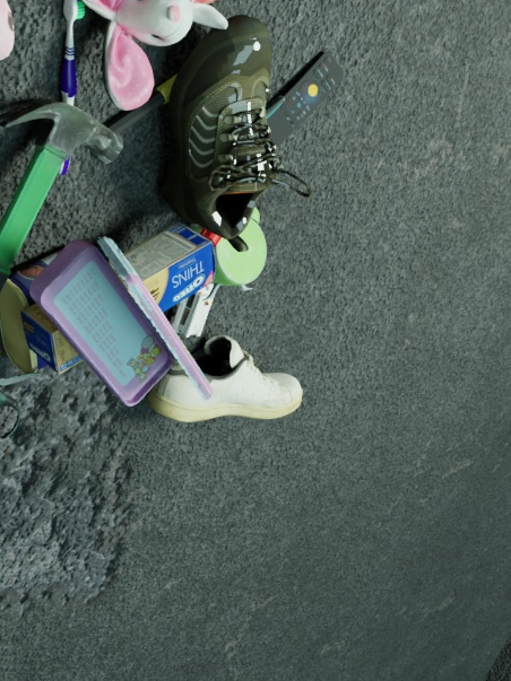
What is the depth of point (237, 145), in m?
0.972
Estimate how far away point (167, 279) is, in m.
1.012
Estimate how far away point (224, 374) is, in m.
1.274
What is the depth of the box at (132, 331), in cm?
96.2
